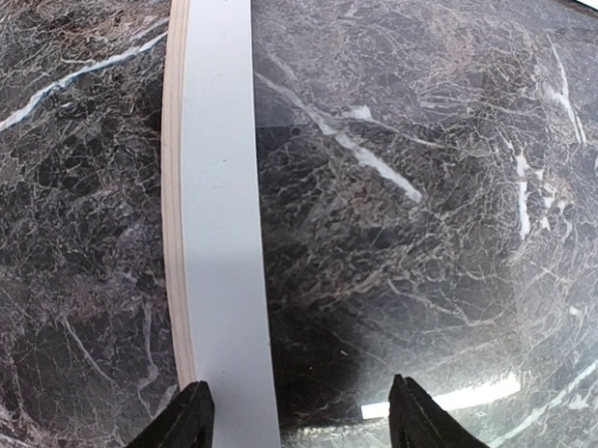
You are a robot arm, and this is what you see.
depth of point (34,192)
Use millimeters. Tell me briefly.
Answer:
The camera sees point (34,192) at a depth of 121 mm.
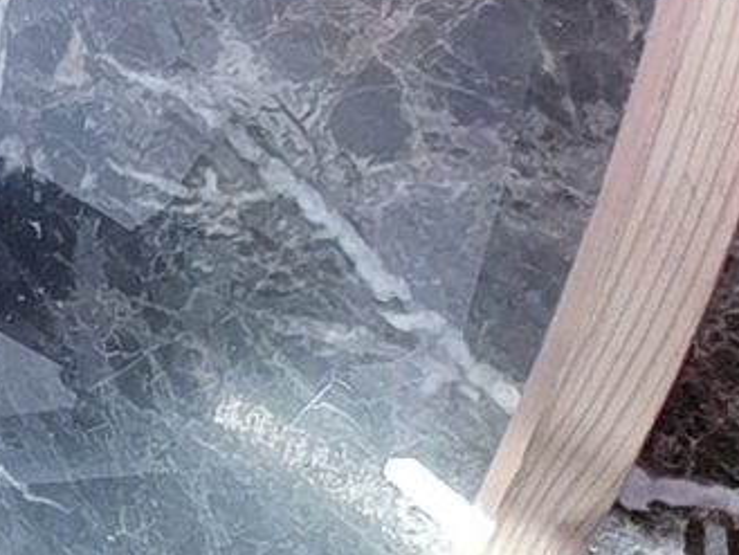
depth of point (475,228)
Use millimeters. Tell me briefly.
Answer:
The camera sees point (475,228) at a depth of 126 mm.
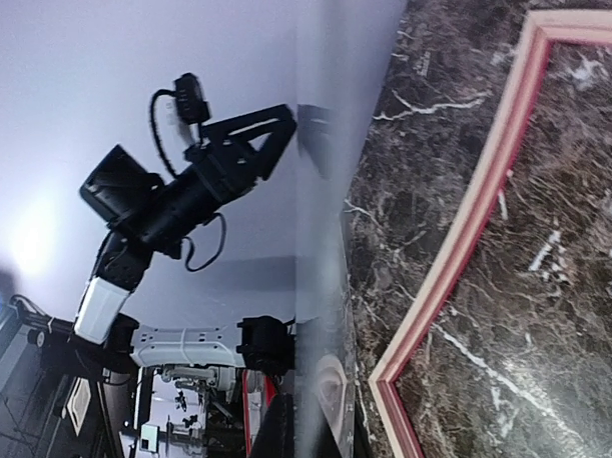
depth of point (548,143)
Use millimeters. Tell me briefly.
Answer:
The camera sees point (548,143) at a depth of 222 mm.
